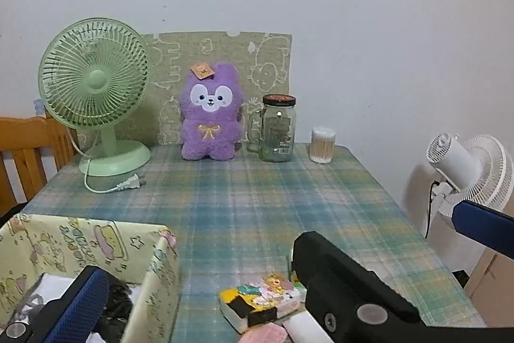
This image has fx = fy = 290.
Input: Scanning the image like a line of Arabic text, which would you come to first, the purple plush or the green desk fan?
Output: The purple plush.
Input: If this photo were flipped top-to-bottom, which side of the purple plush would the green desk fan be on: right or left?
Output: Left.
